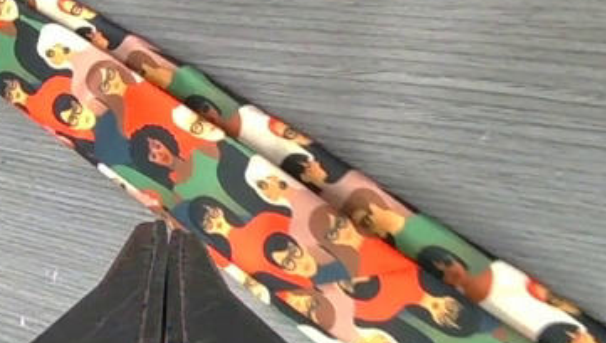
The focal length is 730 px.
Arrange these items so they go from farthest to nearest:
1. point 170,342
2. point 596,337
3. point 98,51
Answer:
1. point 98,51
2. point 596,337
3. point 170,342

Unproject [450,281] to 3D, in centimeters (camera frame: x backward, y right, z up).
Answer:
(-20.8, 3.9, -3.0)

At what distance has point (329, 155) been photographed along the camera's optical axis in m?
0.216

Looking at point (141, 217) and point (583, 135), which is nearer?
point (583, 135)

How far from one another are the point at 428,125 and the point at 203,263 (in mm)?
110

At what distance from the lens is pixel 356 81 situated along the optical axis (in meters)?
0.220

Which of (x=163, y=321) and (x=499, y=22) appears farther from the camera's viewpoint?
(x=499, y=22)

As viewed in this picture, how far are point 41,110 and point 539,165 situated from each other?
0.152 m

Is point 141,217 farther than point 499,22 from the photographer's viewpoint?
Yes

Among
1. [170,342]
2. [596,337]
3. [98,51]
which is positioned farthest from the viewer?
[98,51]

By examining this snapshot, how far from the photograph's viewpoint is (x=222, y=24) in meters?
0.229

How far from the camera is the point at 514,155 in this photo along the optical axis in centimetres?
21.1

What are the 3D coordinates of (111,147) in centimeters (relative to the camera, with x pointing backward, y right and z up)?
(-22.6, -6.1, 0.8)

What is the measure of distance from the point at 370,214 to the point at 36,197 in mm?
119

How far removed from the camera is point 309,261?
0.210 m

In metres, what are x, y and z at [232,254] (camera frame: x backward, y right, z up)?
(-0.217, -0.022, -0.025)

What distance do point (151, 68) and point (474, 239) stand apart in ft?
0.357

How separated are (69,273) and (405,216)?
4.64 inches

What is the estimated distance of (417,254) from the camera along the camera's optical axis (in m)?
0.211

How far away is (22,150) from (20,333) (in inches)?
2.64

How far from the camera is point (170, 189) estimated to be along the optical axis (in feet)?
0.727

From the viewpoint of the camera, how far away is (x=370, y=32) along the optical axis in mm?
219

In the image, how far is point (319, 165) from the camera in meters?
0.215
